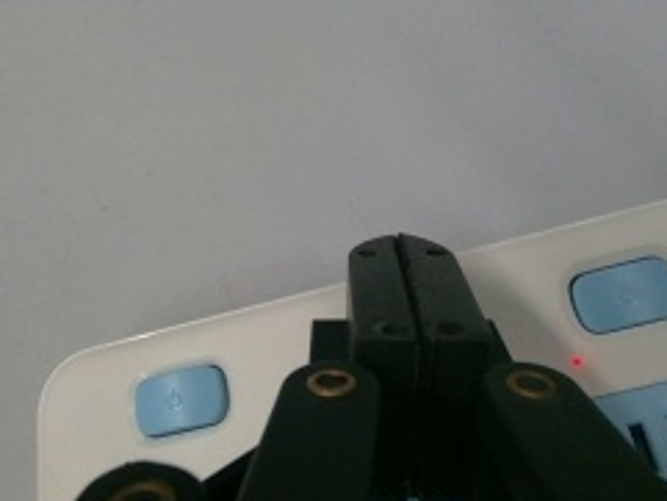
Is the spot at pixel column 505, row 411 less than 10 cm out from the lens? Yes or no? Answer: yes
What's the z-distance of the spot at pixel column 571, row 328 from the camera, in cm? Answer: around 10.5 cm
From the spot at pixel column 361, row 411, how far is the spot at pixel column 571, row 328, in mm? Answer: around 57 mm
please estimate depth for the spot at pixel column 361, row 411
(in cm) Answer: around 6.4 cm
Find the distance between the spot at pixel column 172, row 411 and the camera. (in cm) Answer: around 11.5 cm
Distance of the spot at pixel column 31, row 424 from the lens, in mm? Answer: around 154 mm
